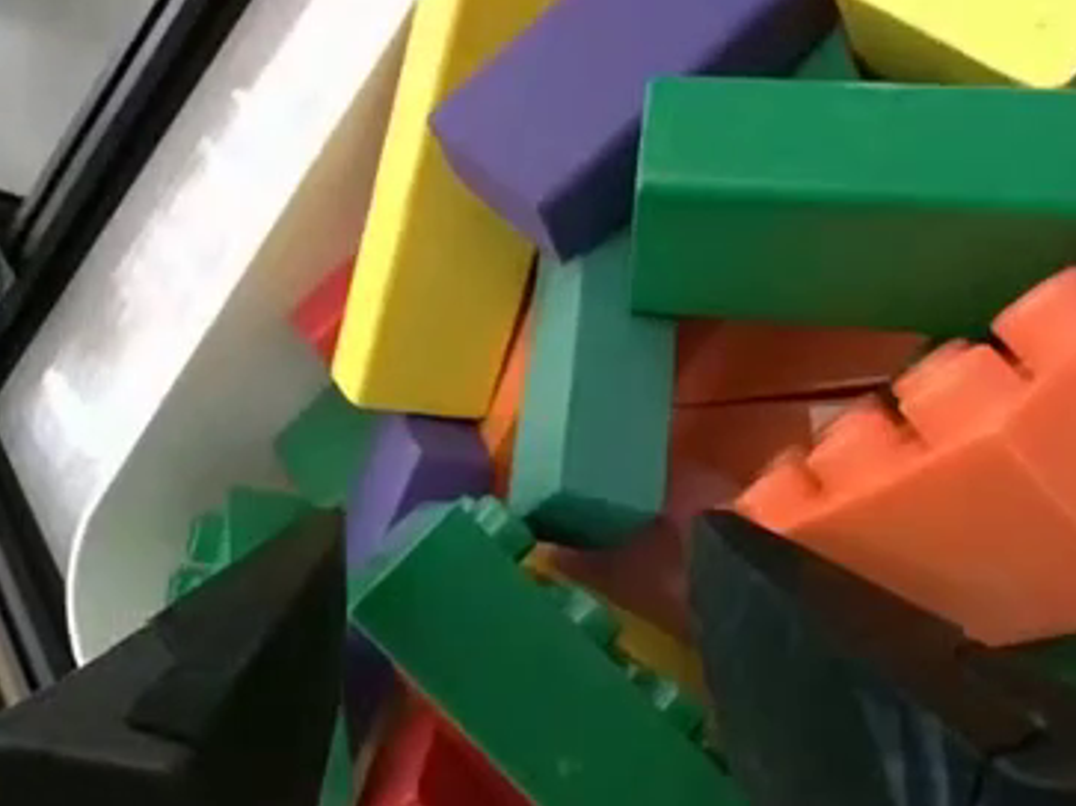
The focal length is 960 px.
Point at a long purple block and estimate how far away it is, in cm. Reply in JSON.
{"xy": [706, 1], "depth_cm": 12.1}
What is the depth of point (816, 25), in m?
0.125
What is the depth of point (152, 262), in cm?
31.6
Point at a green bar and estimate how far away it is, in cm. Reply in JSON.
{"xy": [594, 410], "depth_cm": 12.4}
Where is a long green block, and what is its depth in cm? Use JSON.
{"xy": [852, 202], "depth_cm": 9.8}
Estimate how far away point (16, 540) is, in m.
0.331
